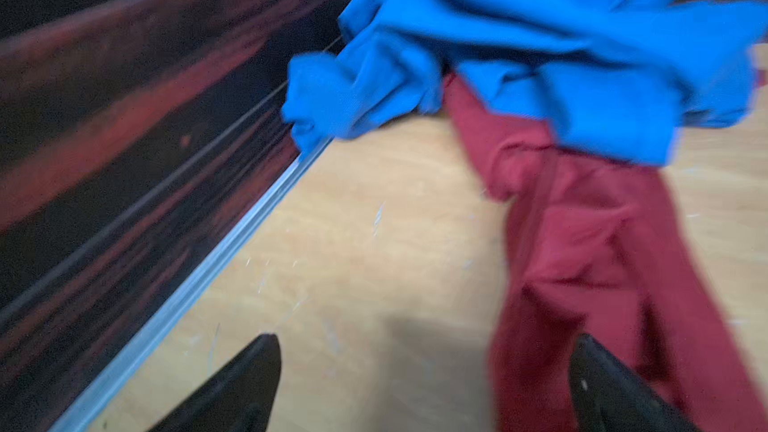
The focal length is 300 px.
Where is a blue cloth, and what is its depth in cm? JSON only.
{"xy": [566, 36], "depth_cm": 18.7}
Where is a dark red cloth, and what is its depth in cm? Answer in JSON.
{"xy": [602, 277], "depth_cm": 15.6}
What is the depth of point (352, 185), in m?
0.266
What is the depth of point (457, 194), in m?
0.236
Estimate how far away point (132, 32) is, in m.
0.219
